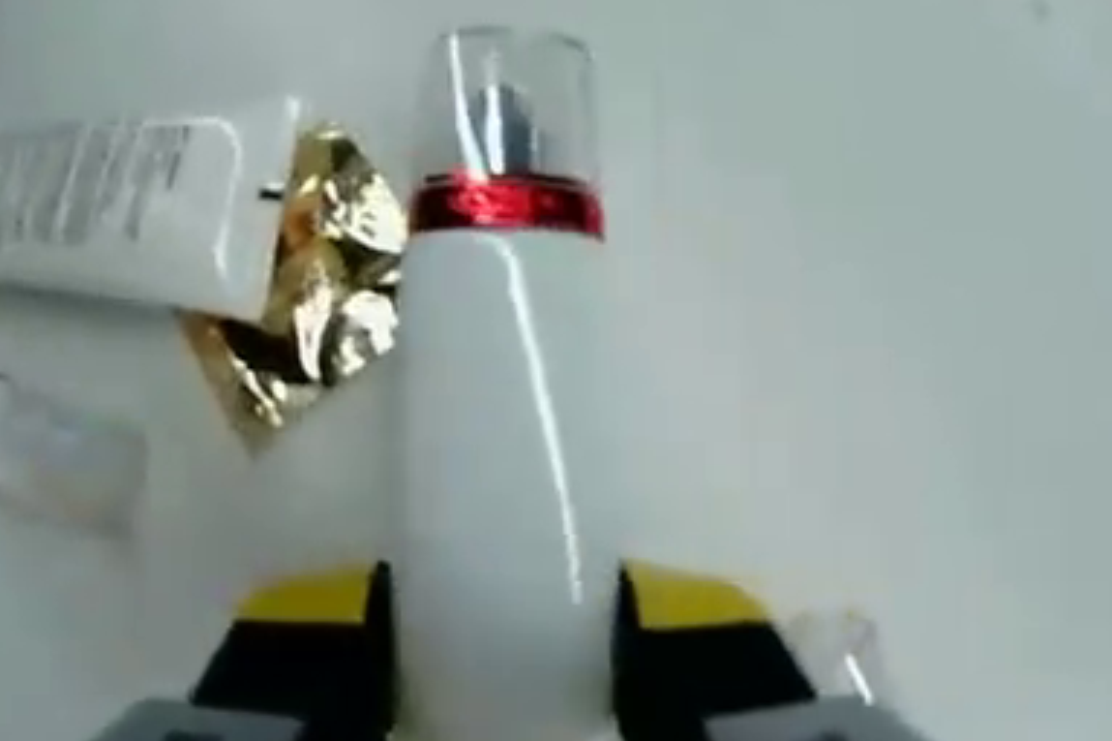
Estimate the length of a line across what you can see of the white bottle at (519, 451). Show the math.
Physical size ≈ 3.3 cm
Edges: (405, 451), (599, 451)
Size in pixels = 599 - 405 = 194 px
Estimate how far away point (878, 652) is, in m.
0.11
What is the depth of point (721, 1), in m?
0.17
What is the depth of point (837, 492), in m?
0.12
